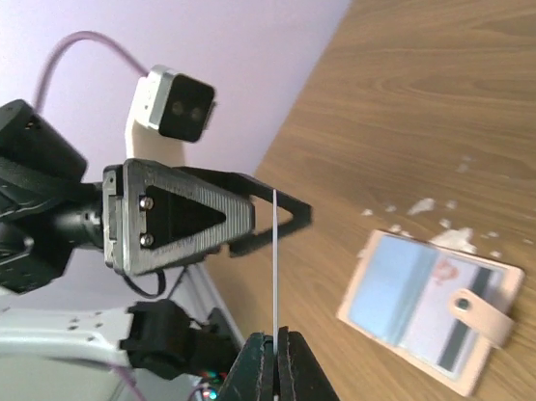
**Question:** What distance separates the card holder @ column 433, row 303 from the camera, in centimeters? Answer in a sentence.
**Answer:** Along the camera's viewing axis, the card holder @ column 433, row 303 is 32.3 cm out.

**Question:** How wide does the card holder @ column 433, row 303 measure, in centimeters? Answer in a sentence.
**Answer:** A grasp on the card holder @ column 433, row 303 requires a jaw opening of about 10.3 cm.

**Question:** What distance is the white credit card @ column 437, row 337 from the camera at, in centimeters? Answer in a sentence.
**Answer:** The range from the camera to the white credit card @ column 437, row 337 is 30.7 cm.

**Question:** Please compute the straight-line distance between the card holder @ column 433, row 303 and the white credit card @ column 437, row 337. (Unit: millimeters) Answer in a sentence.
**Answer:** The distance separating the card holder @ column 433, row 303 and the white credit card @ column 437, row 337 is roughly 30 mm.

